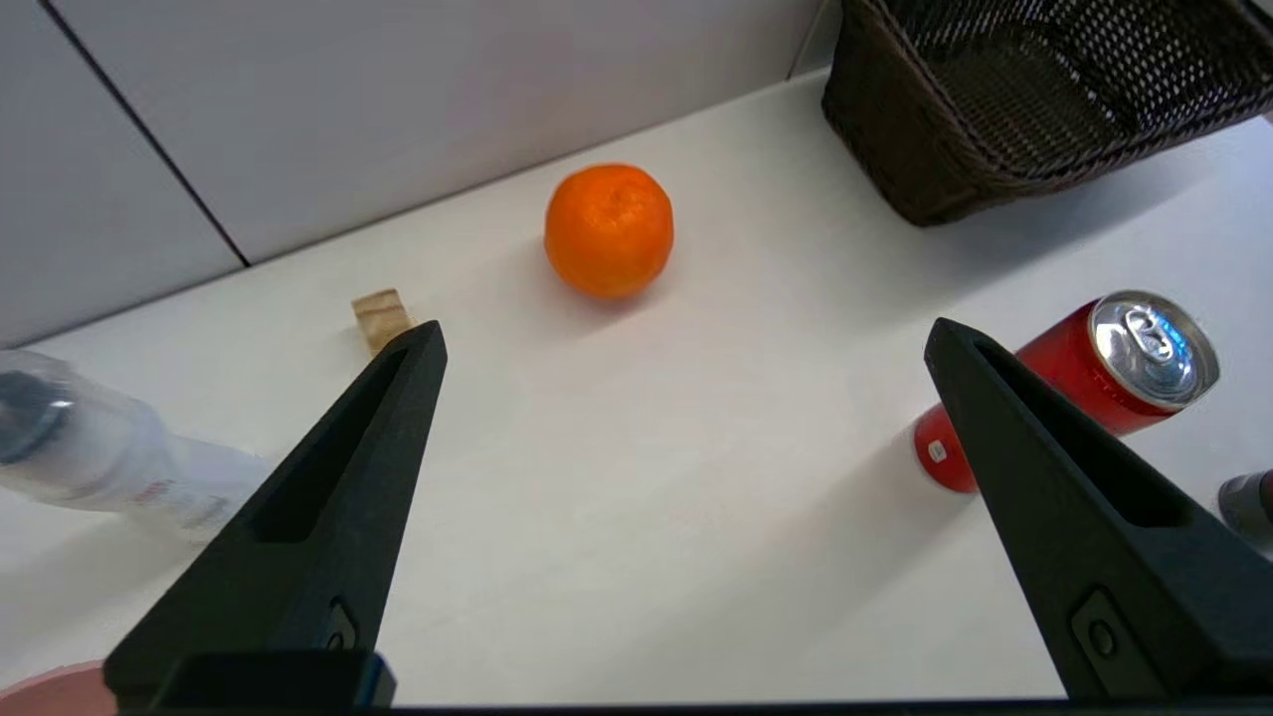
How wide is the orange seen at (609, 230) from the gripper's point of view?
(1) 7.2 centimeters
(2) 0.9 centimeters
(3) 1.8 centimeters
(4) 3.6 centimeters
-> (1)
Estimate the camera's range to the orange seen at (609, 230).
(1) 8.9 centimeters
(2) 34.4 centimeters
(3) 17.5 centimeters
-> (2)
